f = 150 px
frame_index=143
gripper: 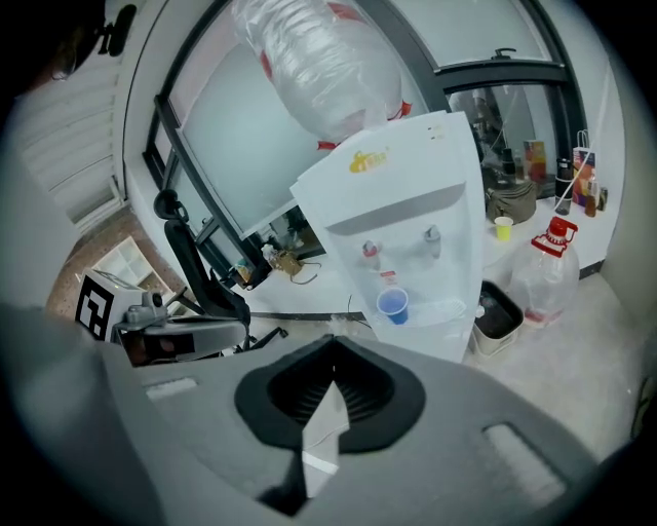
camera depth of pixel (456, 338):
368 millimetres.
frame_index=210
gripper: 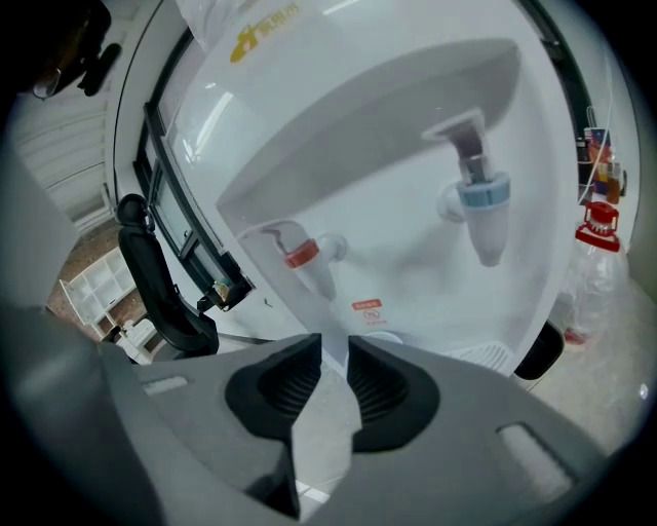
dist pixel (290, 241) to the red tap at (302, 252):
10 millimetres.
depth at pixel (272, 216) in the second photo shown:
140 millimetres.
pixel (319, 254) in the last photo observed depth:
101 millimetres.
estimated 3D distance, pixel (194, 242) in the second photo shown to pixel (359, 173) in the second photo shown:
1821 millimetres.
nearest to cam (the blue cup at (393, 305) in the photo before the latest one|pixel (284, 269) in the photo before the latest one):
The blue cup at (393, 305) in the photo before the latest one.
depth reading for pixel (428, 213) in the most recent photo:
102 millimetres.
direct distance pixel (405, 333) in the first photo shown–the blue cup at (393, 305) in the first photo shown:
156 millimetres.
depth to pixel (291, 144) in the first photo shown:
770 millimetres.
